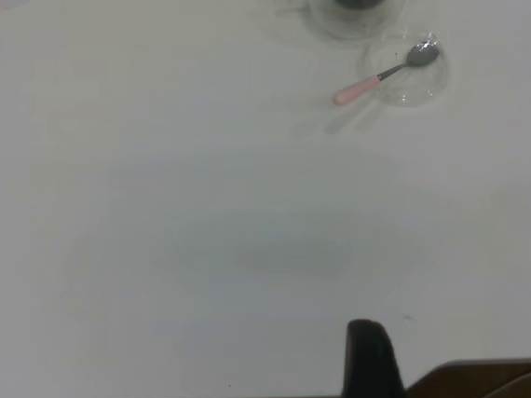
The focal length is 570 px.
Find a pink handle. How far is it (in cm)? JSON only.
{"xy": [349, 93], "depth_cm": 56.4}
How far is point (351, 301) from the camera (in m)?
0.478
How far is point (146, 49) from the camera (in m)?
0.600
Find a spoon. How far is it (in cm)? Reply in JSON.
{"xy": [424, 53], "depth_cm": 58.7}
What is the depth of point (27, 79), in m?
0.587
